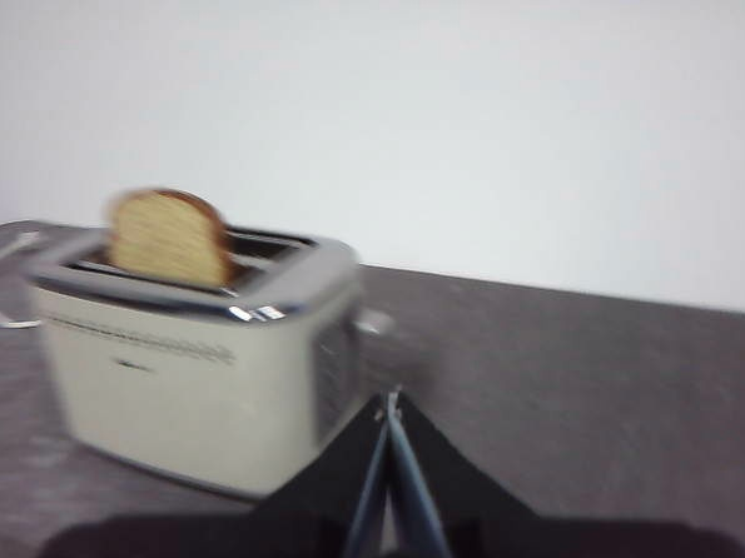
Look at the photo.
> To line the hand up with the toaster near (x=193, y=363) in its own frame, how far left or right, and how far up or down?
left 13.6 centimeters / down 11.2 centimeters
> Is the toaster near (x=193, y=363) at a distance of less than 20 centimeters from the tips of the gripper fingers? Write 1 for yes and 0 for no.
0
